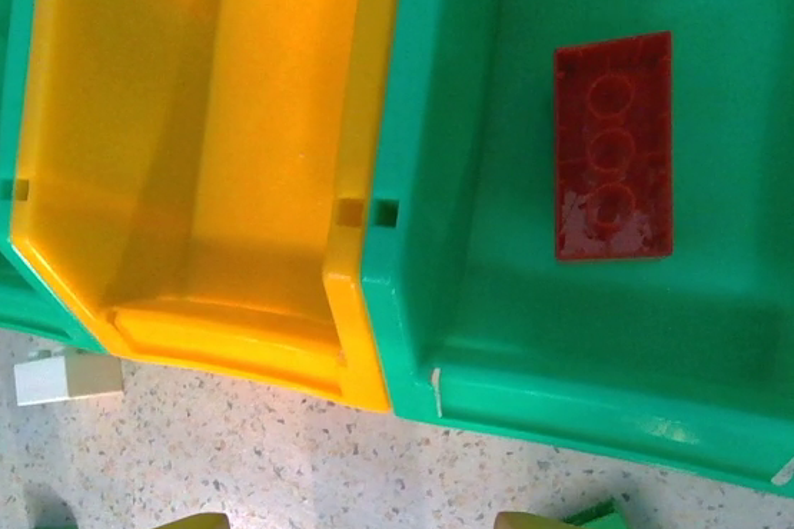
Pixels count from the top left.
- the red brick at (611, 145) or the yellow-orange bin at (180, 172) farther away: yellow-orange bin
- true length of the red brick at (611, 145) (inches): 2.5
